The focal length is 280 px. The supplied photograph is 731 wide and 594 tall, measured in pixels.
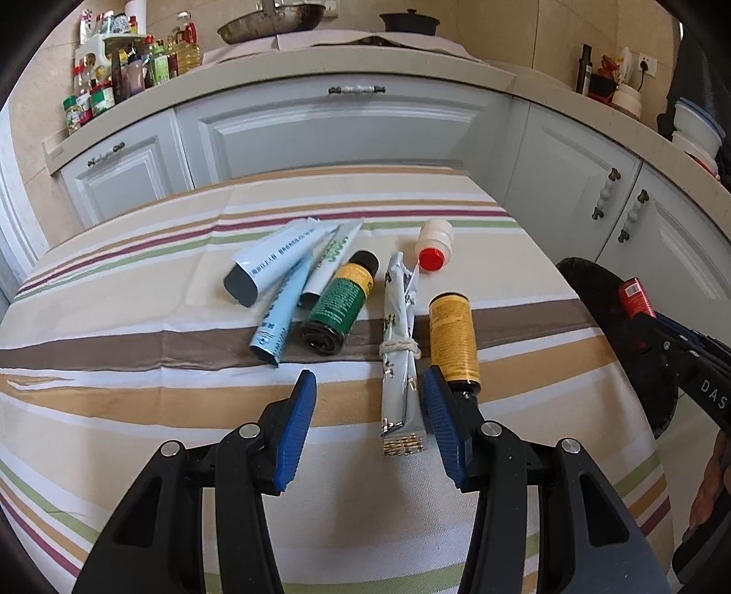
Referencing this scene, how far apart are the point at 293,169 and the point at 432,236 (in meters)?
0.523

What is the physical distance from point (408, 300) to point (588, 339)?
0.449ft

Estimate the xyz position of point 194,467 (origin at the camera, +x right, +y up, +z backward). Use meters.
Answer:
(-0.053, -0.048, -0.062)

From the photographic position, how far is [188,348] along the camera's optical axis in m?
0.142

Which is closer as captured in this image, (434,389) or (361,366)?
(434,389)

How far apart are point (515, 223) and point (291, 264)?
0.719 ft

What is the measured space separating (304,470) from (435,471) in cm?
5.8

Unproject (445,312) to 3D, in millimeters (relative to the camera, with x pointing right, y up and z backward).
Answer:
(39, -3, -140)

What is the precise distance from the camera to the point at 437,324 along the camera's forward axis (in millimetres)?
139

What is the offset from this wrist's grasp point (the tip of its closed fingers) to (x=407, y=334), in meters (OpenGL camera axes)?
(0.019, 0.021, -0.008)

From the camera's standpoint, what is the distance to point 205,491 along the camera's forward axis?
9.2 cm

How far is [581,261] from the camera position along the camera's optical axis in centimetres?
32.1

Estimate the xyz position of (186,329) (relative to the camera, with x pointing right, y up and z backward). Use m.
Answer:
(-0.117, -0.014, -0.151)

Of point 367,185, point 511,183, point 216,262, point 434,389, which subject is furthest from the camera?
point 511,183

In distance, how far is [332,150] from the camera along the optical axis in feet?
1.842

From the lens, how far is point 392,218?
0.778ft

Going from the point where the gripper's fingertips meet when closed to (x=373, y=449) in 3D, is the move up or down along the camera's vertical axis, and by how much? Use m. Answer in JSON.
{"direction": "down", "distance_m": 0.029}

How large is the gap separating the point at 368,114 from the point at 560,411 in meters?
0.629

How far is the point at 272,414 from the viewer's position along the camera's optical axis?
87mm

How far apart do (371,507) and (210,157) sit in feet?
2.206

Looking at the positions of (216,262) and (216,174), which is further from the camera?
(216,174)

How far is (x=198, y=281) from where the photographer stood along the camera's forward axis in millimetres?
180

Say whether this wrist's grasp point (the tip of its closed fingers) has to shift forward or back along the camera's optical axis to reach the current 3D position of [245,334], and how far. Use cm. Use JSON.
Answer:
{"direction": "forward", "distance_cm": 2.1}

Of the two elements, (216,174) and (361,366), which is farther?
(216,174)

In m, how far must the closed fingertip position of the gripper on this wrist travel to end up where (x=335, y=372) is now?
0.019

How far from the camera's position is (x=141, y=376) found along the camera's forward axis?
0.125 metres

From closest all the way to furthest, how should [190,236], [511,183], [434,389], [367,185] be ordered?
[434,389], [190,236], [367,185], [511,183]
